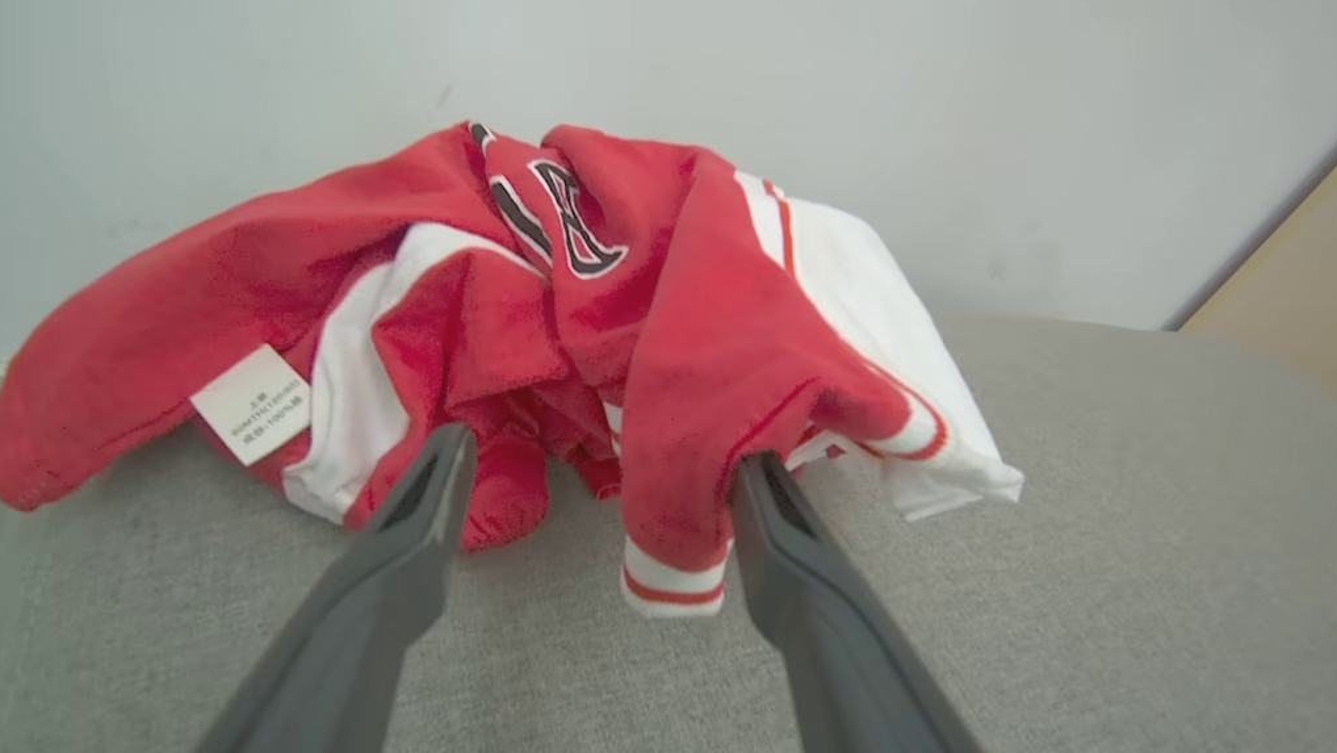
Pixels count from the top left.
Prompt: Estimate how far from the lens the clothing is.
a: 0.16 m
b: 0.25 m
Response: a

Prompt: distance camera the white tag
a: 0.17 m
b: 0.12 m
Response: a

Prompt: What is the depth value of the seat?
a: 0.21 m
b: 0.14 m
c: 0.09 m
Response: a

